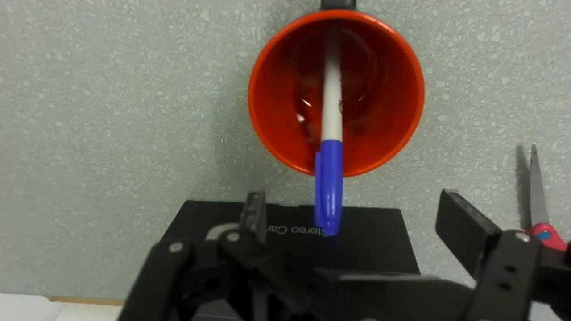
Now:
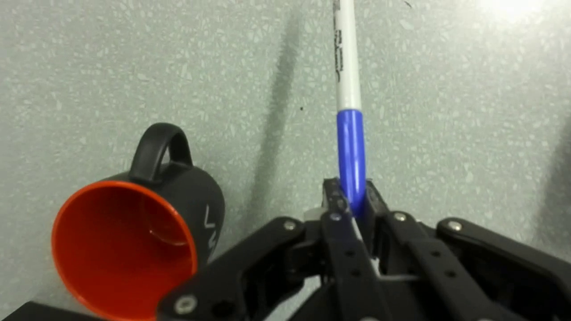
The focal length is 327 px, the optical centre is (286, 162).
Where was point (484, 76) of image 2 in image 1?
out of view
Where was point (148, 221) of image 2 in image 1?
[300, 91]
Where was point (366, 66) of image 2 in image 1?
out of view
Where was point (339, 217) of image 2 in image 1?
on the gripper
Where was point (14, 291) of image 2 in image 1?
[169, 195]
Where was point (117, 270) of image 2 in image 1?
[300, 138]
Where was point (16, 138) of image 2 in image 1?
[131, 32]
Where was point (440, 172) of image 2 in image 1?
out of view
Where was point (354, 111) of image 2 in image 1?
moved
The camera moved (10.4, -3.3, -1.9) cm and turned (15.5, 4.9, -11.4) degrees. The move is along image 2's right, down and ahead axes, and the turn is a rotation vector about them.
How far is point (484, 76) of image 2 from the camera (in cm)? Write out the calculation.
Same point in image 1: out of view, so can't triangulate
Depth ≈ 22.4 cm
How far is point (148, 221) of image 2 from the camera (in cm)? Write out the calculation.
Same point in image 1: (300, 91)
Lens distortion: small
Without the rotation = (300, 91) rotated by (-15.5, -4.9, 11.4) degrees = (277, 181)
Shift in x = 277 - 148 = 129 px
Pixels from centre = 277 - 286 = -9 px
Depth = (focal length × move right - pixels from centre × move ahead) / shift = (327 × 10.4 - (-9) × (-1.9)) / 129 = (3400.8 - 17.1) / 129 = 3383.7 / 129 = 26.2 cm
